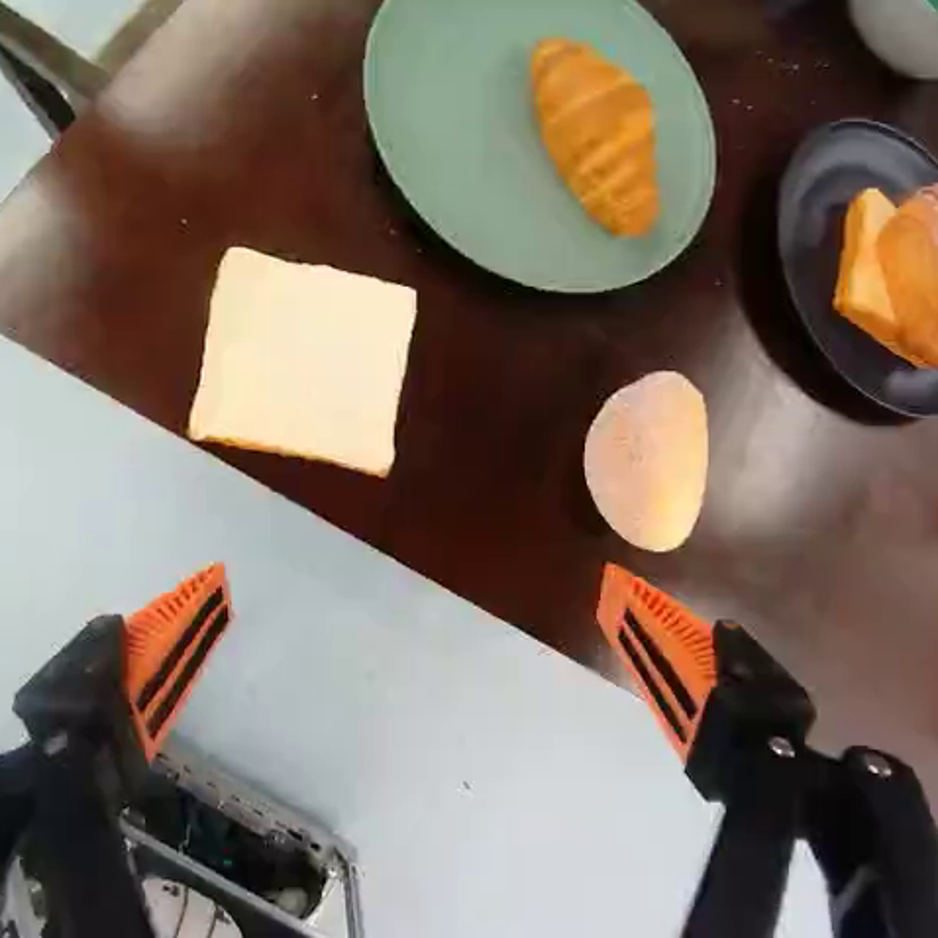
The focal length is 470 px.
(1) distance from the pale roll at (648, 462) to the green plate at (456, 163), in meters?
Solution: approx. 0.228 meters
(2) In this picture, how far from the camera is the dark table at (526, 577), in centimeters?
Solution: approx. 29.2 centimeters
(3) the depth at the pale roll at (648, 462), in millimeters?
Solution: approx. 258 millimeters
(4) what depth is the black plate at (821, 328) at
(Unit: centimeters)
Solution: approx. 34.6 centimeters
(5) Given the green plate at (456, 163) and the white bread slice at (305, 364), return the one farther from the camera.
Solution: the green plate
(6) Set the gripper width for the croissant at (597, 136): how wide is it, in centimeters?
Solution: approx. 6.8 centimeters
